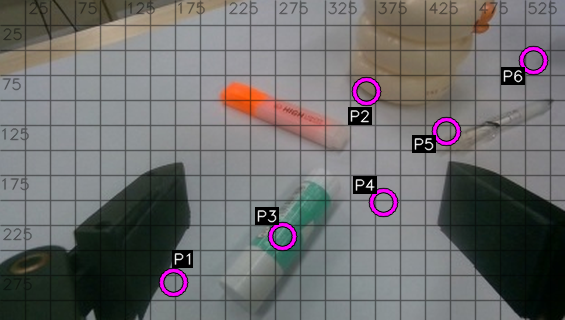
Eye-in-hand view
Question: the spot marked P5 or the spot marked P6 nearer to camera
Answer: The spot marked P5

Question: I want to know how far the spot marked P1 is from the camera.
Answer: Approx. 180 mm

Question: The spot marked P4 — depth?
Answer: Approx. 218 mm

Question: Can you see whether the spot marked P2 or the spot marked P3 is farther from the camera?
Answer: The spot marked P2

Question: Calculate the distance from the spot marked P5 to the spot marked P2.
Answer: Approx. 83 mm

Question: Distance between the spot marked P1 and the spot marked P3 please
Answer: Approx. 72 mm

